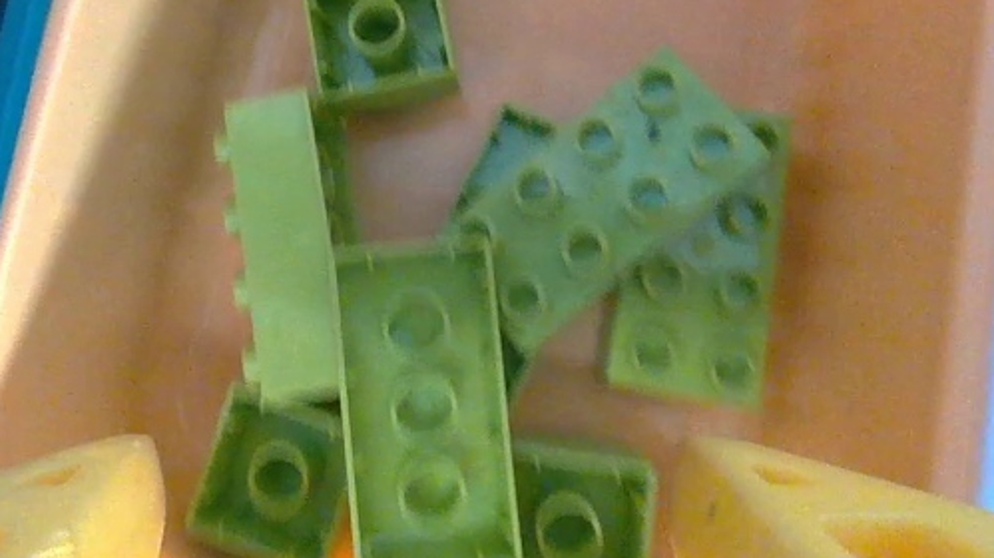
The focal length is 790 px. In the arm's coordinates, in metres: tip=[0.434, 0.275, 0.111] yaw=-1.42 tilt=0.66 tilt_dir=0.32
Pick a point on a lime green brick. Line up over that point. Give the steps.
Lime green brick: at (273, 485)
Spot straight below the gripper: (455, 423)
Offset right in the image: about -0.040 m
Offset up in the image: about -0.014 m
Image right, in the arm's axes = (cos(yaw), sin(yaw)) = (cos(-1.42), sin(-1.42)) = (0.150, -0.989)
Image up, in the arm's axes = (-sin(yaw), cos(yaw)) = (0.989, 0.150)
Move = offset right * image right + offset up * image up = -0.040 * (0.150, -0.989) + (-0.014) * (0.989, 0.150) = (-0.020, 0.037) m
Goal = tip + move = (0.434, 0.275) + (-0.020, 0.037) = (0.414, 0.312) m
Distance to move = sqrt((-0.020)^2 + 0.037^2) = 0.042 m
Already lined up (within 0.02 m)? 0.042 >= 0.02, so no
